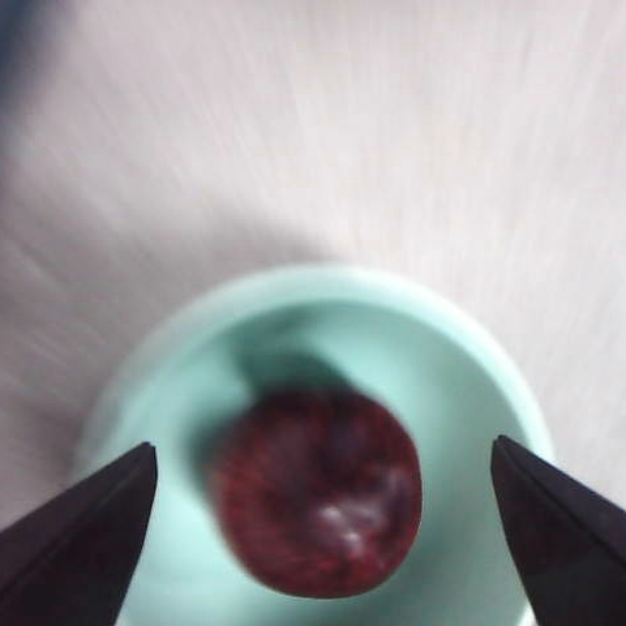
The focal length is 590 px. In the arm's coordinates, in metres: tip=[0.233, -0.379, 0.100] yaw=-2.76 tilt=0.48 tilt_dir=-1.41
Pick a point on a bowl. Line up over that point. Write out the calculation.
Bowl: pixel (474, 378)
Where the gripper would land: (318, 441)
Gap right in the picture ≈ 0.045 m
Gap up in the picture ≈ 0.016 m
Picture right, in the arm's axes = (cos(yaw), sin(yaw)) = (cos(-2.76), sin(-2.76)) = (-0.928, -0.372)
Picture up, in the arm's axes = (-sin(yaw), cos(yaw)) = (0.372, -0.928)
Move = gap right × picture right + gap up × picture up = 0.045 × (-0.928, -0.372) + 0.016 × (0.372, -0.928) = (-0.036, -0.032) m
Target = tip + move = (0.233, -0.379) + (-0.036, -0.032) = (0.197, -0.411) m
Length of the move = √((-0.036)² + (-0.032)²) = 0.048 m
Lined up to begin with (within 0.02 m)? 0.048 ≥ 0.02, so no
